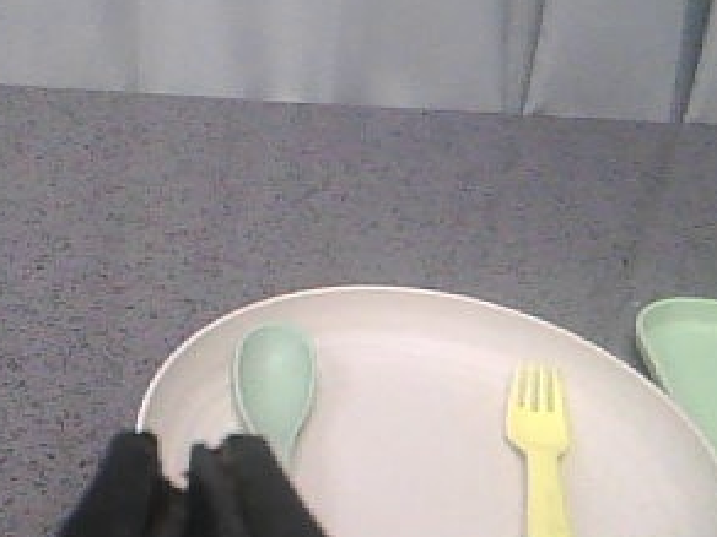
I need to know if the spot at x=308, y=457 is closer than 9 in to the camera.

no

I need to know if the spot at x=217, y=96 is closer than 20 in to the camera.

no

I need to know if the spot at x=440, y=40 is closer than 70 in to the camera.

yes

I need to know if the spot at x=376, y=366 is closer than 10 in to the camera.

no

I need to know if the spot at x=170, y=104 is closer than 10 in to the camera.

no

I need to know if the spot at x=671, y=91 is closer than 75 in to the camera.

yes

